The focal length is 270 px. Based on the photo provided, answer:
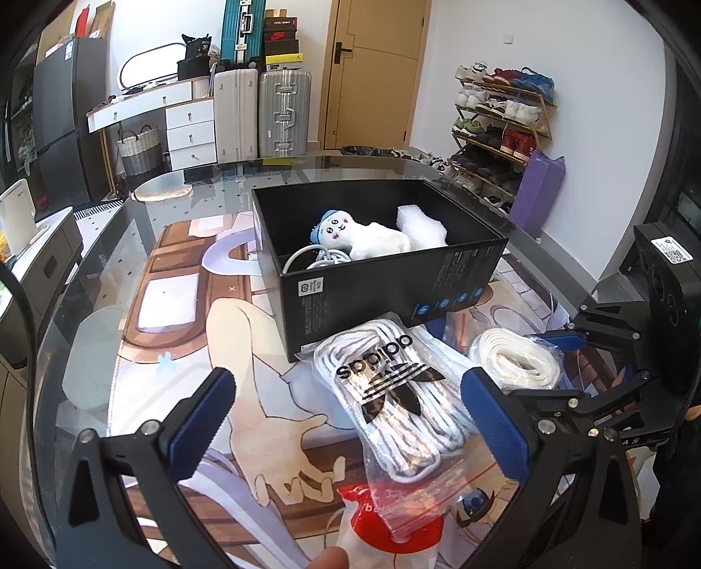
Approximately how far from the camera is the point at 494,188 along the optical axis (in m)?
1.48

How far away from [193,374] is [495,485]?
20.6cm

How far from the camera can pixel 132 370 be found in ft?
0.46

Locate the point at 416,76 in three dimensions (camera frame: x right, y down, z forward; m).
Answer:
(0.638, -2.048, 1.904)

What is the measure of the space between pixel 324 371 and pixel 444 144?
241.5 cm

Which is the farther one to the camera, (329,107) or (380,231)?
(329,107)

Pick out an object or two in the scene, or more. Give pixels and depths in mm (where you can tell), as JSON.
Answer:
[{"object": "black box", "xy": [386, 288], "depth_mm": 157}, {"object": "red-and-white bag", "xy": [389, 521], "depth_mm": 81}, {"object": "white foam-like wad", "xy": [420, 225], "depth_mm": 233}, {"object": "coiled grey cable", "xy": [319, 258]}, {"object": "white plush toy", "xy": [363, 236], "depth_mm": 212}]

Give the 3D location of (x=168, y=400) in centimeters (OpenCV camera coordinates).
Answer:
(-11.5, 7.0, 13.3)

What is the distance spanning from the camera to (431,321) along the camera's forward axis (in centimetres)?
21.2

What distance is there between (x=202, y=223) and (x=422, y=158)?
81.50 inches

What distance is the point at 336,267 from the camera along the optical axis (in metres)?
0.13

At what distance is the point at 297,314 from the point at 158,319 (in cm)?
13.3

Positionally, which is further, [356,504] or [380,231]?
[380,231]

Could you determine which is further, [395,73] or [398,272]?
[395,73]

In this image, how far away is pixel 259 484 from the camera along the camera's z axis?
109 millimetres

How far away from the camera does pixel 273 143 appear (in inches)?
63.19

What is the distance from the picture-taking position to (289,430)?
0.14m

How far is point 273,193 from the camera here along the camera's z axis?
203 mm
